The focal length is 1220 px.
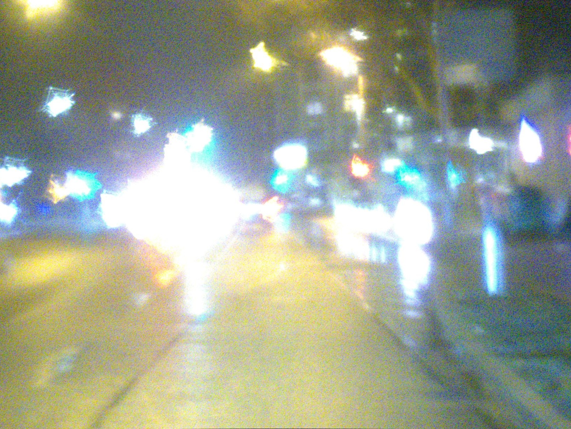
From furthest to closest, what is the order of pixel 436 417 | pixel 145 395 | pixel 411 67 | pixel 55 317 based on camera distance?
pixel 411 67 > pixel 55 317 > pixel 145 395 > pixel 436 417

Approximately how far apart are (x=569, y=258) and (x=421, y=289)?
760 inches

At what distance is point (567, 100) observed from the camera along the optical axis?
108 feet

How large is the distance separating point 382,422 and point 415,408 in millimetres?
589

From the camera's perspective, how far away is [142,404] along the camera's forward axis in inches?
346

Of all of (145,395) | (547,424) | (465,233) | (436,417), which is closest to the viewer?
(547,424)

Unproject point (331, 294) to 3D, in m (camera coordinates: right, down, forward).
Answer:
(0.67, 1.16, 17.87)

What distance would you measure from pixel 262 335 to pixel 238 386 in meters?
3.18

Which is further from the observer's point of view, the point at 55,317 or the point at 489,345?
the point at 55,317

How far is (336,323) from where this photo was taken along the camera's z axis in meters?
14.4

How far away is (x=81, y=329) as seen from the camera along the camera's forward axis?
13.4 meters

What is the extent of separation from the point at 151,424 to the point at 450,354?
434cm

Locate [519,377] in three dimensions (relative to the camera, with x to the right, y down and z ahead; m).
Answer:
(1.79, 1.24, 9.35)

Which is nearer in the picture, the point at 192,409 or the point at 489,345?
the point at 192,409

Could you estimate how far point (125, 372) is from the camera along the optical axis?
10208 millimetres

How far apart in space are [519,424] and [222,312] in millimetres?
8125

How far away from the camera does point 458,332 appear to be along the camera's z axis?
12.9m

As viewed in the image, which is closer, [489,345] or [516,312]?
[489,345]

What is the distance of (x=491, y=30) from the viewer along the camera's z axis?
16.6 m

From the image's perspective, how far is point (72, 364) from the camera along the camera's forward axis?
1078 centimetres

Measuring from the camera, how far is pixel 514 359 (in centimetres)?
1019

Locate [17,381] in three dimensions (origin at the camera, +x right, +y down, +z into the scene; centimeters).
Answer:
(-218, 135, 993)

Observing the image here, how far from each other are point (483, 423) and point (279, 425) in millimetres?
1329
